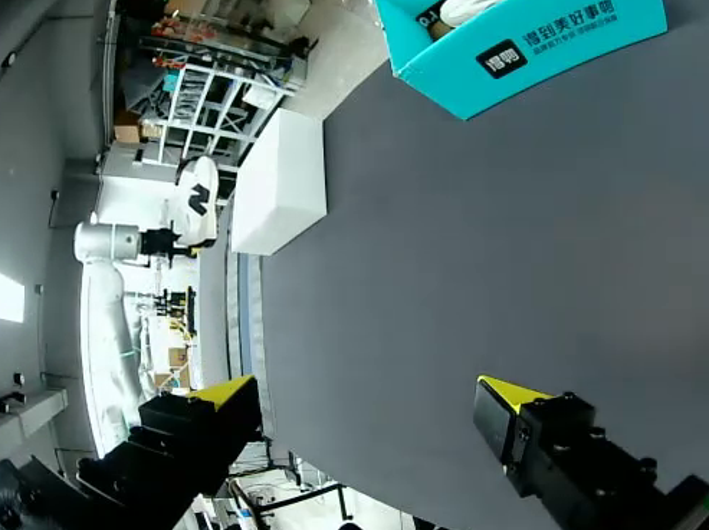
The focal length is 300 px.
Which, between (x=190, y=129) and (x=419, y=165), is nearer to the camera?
(x=419, y=165)

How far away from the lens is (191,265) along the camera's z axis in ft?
12.341

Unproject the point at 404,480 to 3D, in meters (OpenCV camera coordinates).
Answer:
(0.091, 0.408, 0.460)

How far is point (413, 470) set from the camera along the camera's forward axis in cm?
44.7

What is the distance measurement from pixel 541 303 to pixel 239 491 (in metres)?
2.299

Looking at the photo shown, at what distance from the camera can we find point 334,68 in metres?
2.493

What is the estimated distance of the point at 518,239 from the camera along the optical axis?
1.155ft

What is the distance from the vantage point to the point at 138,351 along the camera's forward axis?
52.83 inches

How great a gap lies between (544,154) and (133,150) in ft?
18.851

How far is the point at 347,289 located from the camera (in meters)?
0.647

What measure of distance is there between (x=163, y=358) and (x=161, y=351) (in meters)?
0.111

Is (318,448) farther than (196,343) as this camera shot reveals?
No

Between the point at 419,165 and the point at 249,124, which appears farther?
the point at 249,124

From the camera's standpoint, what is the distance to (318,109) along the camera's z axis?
2.636 meters

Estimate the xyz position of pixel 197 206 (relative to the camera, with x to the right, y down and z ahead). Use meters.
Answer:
(-0.451, -0.170, 0.775)

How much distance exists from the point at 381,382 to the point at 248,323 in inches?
34.03

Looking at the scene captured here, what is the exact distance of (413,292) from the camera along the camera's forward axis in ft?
1.626
